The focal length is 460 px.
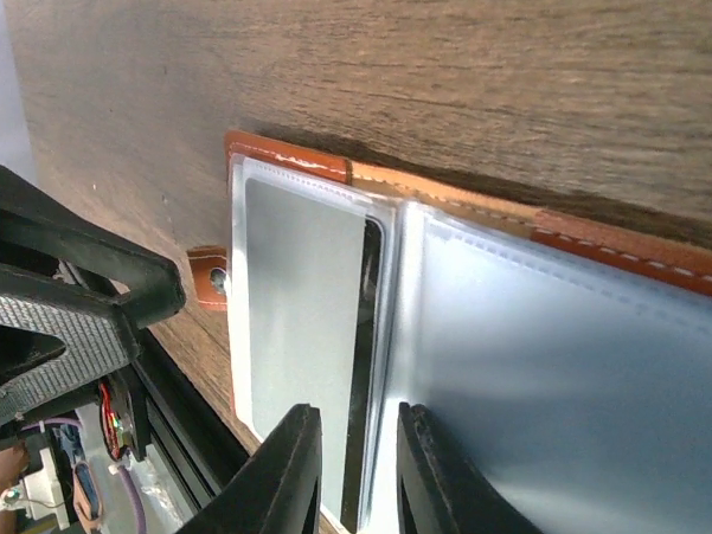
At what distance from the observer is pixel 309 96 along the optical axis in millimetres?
113

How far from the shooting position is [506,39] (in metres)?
0.072

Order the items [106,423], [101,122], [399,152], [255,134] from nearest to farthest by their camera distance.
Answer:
[399,152] → [255,134] → [101,122] → [106,423]

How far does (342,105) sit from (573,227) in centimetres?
5.9

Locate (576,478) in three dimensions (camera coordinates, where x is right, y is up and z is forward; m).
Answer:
(0.033, -0.032, 0.070)

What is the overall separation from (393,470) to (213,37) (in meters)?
0.135

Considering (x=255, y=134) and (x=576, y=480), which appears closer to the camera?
(x=576, y=480)

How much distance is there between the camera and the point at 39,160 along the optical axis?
1.595 feet

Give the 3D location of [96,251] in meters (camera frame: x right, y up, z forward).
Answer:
(-0.072, 0.004, 0.127)

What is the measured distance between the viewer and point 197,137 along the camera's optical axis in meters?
0.168

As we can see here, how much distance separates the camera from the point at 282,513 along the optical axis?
62mm

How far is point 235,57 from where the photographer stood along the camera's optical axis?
136 millimetres

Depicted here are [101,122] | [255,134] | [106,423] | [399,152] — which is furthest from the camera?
[106,423]

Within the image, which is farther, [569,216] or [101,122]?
[101,122]

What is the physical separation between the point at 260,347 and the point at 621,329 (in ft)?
0.327

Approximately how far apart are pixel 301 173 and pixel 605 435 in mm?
78

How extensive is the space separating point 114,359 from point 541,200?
0.330 ft

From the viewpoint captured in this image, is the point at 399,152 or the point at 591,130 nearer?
the point at 591,130

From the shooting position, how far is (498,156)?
0.078 meters

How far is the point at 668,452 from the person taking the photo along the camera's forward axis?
6.0cm

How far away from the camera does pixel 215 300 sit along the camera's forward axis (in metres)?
0.148

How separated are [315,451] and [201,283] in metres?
0.078

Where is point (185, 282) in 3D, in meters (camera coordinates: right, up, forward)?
(-0.078, -0.007, 0.210)
